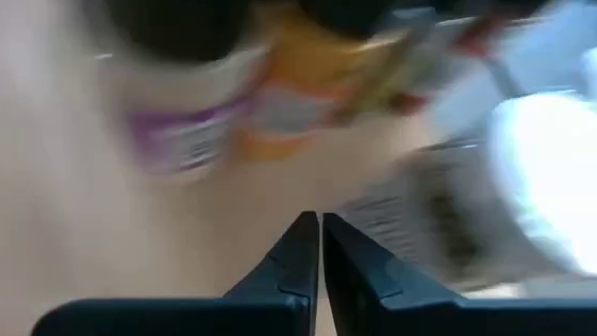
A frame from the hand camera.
Estimate the true distance between the surface at column 287, row 43 and the surface at column 409, row 117.
A. 61.0 cm
B. 28.9 cm
C. 6.5 cm
D. 13.7 cm
=> D. 13.7 cm
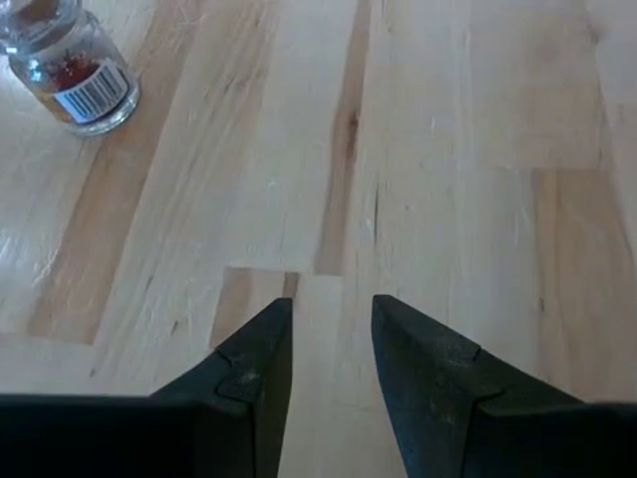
Estimate the true distance between the surface at column 551, row 104 and the surface at column 372, row 152.
A. 7.1 cm
B. 4.7 cm
=> A. 7.1 cm
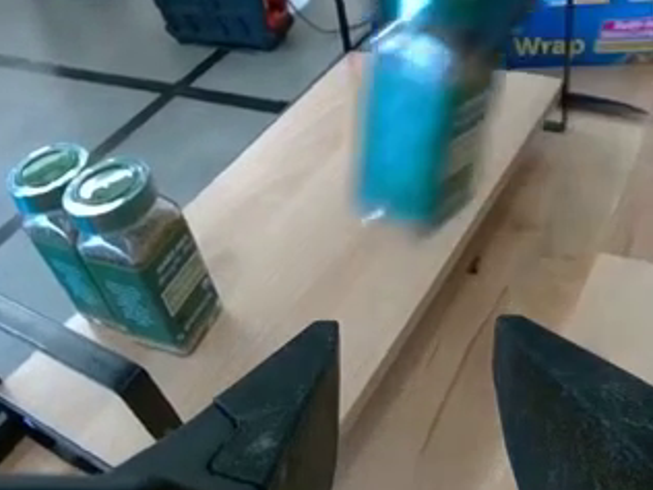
Estimate the true distance between the surface at column 428, row 321 and the surface at column 399, row 195.
A. 17.2 cm
B. 9.5 cm
C. 31.0 cm
D. 5.3 cm
=> A. 17.2 cm
